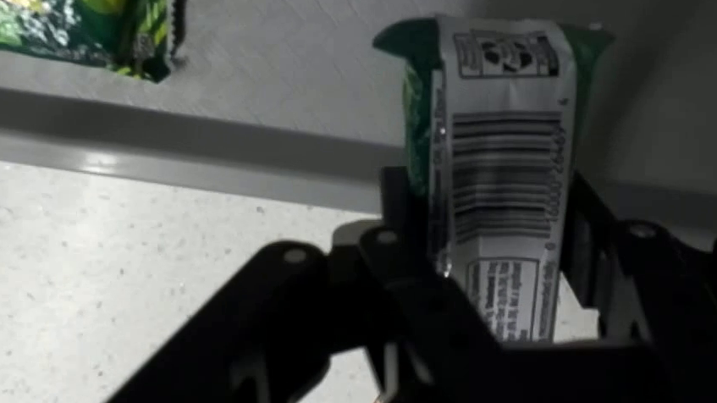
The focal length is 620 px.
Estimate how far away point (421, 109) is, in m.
0.140
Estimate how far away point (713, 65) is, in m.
0.208
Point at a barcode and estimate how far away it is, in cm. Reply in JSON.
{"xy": [509, 151], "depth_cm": 14.0}
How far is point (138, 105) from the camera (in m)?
0.214
